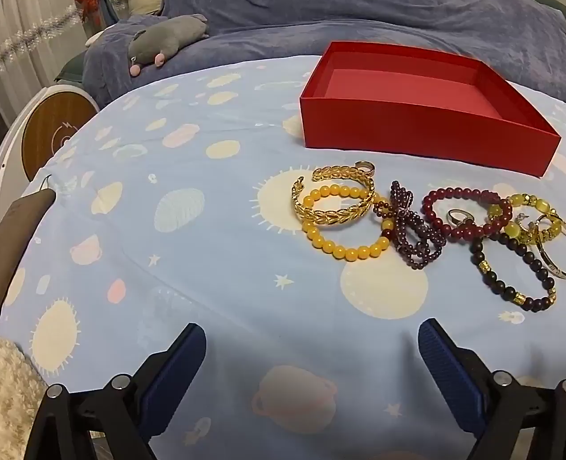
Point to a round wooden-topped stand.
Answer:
[56, 129]

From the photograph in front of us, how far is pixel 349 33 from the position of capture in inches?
29.88

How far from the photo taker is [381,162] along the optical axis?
210 millimetres

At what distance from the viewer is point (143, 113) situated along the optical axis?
0.39 meters

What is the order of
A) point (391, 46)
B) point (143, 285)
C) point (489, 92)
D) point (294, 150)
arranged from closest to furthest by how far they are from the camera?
point (143, 285) → point (294, 150) → point (489, 92) → point (391, 46)

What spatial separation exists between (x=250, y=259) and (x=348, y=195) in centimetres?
8.3

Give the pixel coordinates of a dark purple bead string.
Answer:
[417,231]

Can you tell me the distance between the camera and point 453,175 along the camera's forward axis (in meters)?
0.19

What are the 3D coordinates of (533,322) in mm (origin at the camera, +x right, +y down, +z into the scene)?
(146, 53, 103)

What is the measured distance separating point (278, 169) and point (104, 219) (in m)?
0.17

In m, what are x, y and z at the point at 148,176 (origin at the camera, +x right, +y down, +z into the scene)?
(-0.136, -0.055, 0.250)

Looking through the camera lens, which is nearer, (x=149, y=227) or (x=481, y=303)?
(x=481, y=303)

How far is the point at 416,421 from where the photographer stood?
91 mm

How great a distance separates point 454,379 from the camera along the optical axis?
67 mm

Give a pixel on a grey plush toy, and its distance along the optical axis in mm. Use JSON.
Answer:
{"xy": [163, 42], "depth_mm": 855}

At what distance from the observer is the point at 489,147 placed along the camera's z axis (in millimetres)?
176

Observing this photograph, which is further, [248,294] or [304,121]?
[304,121]

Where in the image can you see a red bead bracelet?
[466, 231]

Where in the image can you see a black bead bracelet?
(515, 276)

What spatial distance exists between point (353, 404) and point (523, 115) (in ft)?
1.06

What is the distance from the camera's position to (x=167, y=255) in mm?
179

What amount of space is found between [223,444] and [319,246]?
123 mm

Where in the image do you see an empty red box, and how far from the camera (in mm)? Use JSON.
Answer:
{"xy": [425, 133], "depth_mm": 190}
